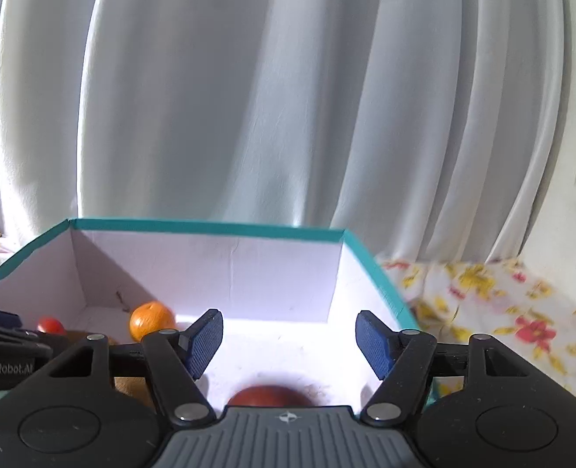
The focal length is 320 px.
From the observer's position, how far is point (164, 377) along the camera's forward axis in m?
0.067

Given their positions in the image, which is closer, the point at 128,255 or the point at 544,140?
the point at 128,255

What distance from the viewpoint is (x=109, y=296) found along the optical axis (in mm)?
316

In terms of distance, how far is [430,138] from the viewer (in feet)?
1.284

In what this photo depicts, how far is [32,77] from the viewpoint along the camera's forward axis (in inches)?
11.23

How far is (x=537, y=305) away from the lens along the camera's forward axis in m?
0.382

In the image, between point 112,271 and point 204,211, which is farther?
point 204,211

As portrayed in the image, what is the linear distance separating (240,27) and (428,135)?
274 mm

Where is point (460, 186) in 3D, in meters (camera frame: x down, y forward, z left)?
(-0.071, 0.431, -0.254)

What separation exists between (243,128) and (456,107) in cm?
28.5

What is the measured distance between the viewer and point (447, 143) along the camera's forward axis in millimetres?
401

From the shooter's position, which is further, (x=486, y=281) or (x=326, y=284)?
(x=486, y=281)

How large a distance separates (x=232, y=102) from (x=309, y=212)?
0.572ft

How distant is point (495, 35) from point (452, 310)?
0.386 meters

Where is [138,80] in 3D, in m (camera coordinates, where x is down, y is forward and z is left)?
(-0.180, 0.322, 0.174)

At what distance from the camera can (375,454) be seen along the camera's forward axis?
1.75 inches

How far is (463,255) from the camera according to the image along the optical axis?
50.1 cm
